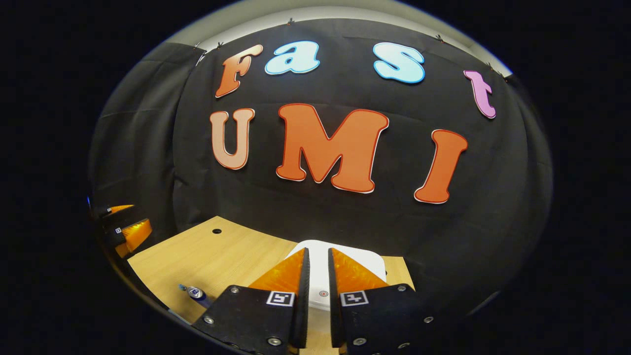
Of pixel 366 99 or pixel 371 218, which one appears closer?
pixel 366 99

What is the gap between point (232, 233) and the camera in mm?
710

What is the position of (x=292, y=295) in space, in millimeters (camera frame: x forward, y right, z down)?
(73, -15, 80)

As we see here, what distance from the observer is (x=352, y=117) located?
43.7 cm

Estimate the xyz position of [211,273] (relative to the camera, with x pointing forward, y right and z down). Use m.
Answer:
(0.402, -0.407, 0.405)

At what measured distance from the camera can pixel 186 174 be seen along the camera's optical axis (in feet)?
2.211

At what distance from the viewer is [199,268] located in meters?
0.403

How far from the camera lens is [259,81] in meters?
0.481

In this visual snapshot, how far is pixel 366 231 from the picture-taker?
1.827 ft

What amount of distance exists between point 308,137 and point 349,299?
501mm

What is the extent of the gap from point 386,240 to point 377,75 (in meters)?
0.677

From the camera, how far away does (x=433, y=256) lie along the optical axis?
19.38 inches

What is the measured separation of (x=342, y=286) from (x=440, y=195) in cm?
52.8

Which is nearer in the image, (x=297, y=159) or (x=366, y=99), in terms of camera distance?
(x=366, y=99)

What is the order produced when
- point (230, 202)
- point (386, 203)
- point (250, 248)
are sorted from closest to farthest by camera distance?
point (386, 203)
point (250, 248)
point (230, 202)

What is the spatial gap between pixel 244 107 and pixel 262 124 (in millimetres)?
136

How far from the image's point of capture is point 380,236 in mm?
546

